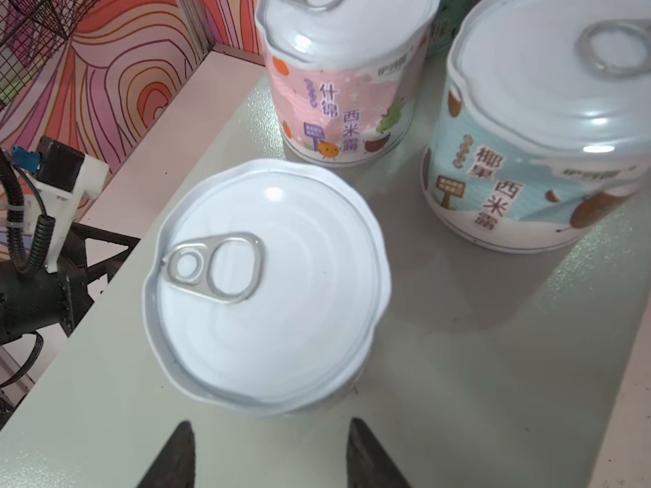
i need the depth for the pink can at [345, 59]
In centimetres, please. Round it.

13 cm

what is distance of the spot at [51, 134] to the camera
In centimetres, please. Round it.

56 cm

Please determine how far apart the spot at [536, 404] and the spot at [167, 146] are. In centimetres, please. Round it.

70 cm

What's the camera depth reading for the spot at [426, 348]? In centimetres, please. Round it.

15 cm

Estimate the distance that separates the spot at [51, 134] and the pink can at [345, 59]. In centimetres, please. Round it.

68 cm

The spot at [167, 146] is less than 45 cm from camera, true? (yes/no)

no

